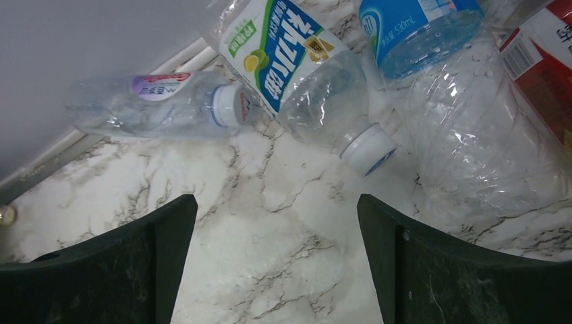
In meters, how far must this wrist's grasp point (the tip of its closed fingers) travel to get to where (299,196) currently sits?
0.09

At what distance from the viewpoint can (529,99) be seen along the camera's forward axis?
160mm

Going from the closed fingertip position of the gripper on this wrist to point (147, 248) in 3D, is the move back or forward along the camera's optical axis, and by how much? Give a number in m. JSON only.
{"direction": "back", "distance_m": 0.051}

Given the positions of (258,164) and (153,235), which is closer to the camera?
(153,235)

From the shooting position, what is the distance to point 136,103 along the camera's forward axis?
0.23 metres

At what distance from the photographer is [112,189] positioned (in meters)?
0.31

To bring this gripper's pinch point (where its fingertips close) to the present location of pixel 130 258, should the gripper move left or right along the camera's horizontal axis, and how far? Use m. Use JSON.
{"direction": "left", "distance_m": 0.041}

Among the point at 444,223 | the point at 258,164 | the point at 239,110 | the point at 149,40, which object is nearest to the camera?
the point at 444,223

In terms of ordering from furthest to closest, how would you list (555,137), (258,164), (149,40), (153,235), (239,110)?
(149,40) → (258,164) → (239,110) → (555,137) → (153,235)

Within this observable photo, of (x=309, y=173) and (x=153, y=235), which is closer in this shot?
(x=153, y=235)

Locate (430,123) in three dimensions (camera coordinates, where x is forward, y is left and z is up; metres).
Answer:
(0.201, -0.099, 0.028)

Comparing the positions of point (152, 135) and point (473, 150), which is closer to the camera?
point (473, 150)

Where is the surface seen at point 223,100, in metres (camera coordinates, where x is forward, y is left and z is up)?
(0.215, 0.047, 0.046)

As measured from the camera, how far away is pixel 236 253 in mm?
247

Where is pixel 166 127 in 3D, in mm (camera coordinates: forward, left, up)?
(231, 96, 29)

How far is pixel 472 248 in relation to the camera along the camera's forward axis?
0.08 m

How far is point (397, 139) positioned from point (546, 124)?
8.1 cm

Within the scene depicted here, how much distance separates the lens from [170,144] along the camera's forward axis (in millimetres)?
286

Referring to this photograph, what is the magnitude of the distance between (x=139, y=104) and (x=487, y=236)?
0.27 m

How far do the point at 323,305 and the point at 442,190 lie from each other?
11.9 centimetres

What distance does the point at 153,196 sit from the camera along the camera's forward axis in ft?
0.94

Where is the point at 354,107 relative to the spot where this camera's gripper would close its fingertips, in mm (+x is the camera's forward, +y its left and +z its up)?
(27, -47, 52)

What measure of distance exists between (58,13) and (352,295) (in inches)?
11.85

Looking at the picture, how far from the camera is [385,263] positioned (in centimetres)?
11.0

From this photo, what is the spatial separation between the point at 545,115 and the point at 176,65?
29.9 cm

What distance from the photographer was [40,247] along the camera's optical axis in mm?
340

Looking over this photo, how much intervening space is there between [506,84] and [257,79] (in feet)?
0.48
